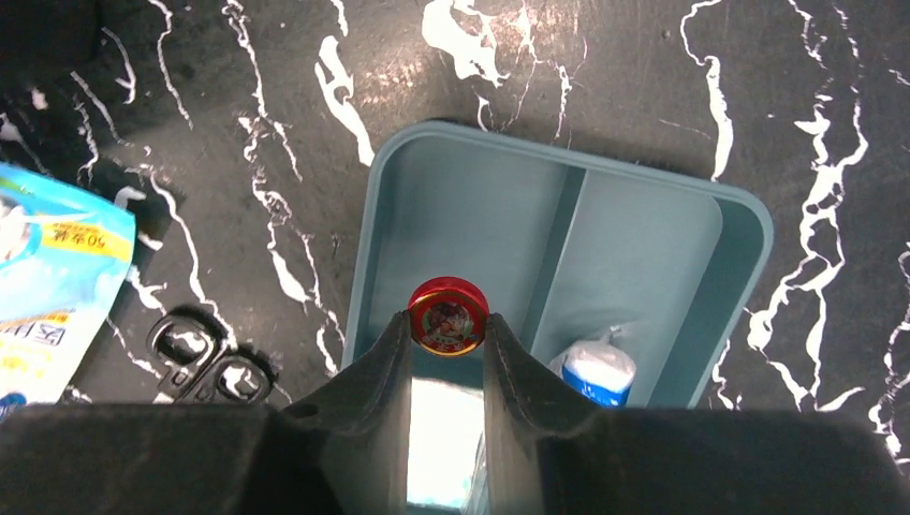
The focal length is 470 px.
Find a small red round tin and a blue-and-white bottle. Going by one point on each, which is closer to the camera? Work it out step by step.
Small red round tin: pixel (448, 314), depth ≈ 14.3 cm
Blue-and-white bottle: pixel (598, 370), depth ≈ 19.9 cm
Compare the depths: 14.3 < 19.9
Closer: small red round tin
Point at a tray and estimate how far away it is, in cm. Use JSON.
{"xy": [643, 231], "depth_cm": 20.4}
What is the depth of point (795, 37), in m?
0.177
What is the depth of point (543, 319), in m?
0.202
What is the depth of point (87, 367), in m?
0.233
